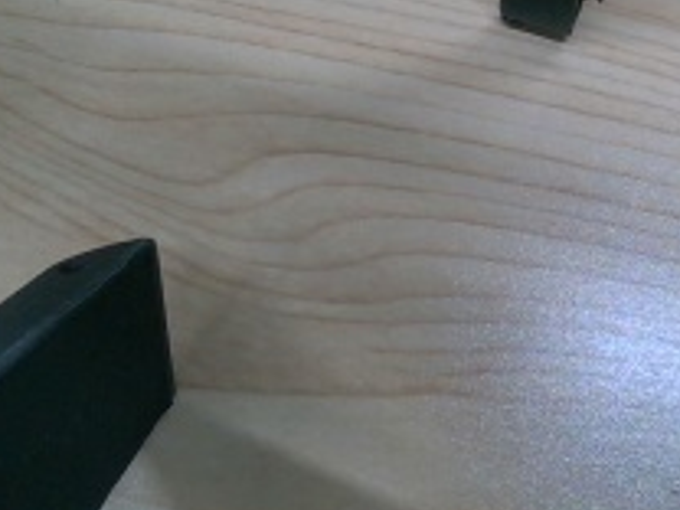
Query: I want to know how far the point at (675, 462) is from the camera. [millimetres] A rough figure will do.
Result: 60
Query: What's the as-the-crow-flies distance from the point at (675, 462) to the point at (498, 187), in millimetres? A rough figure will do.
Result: 31
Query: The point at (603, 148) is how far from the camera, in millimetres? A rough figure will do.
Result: 73
